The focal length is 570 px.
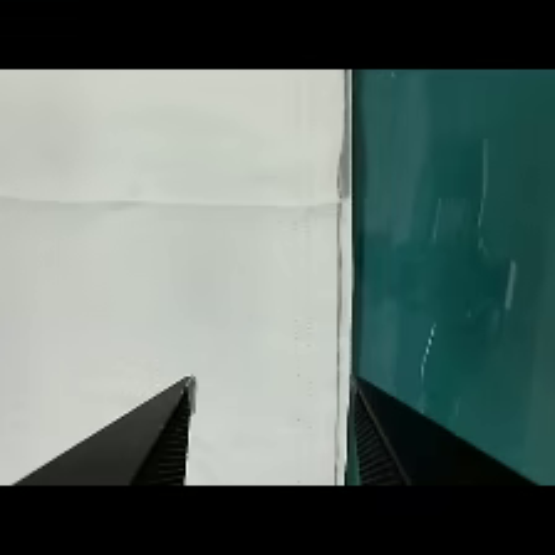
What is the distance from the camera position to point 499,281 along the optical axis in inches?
10.28

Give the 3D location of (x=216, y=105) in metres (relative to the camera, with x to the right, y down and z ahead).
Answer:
(-0.012, -0.106, 0.295)

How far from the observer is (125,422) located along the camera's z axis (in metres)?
0.13

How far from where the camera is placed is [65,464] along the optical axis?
0.11 meters

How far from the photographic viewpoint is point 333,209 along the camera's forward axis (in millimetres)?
287

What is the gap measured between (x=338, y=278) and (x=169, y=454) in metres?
0.18

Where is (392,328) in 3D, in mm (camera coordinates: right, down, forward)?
(77, 10, 288)

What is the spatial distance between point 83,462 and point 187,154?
0.736 feet

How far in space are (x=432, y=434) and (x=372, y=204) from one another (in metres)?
0.17

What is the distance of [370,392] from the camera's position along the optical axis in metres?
0.15

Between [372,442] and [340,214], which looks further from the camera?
[340,214]

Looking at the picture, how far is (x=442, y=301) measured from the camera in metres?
0.28

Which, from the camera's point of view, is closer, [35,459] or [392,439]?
[392,439]

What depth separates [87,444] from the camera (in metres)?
0.12

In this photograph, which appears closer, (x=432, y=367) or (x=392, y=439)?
(x=392, y=439)

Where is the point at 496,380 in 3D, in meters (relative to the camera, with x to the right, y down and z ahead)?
(0.122, 0.034, 0.271)

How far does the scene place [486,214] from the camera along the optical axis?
25.8cm

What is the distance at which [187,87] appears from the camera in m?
0.30

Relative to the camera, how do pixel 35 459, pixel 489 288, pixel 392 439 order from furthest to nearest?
pixel 35 459, pixel 489 288, pixel 392 439

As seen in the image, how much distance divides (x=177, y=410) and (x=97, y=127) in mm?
226

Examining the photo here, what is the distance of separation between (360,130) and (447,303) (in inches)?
3.70

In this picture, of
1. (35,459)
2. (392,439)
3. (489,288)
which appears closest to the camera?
(392,439)

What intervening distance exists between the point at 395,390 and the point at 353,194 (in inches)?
4.03
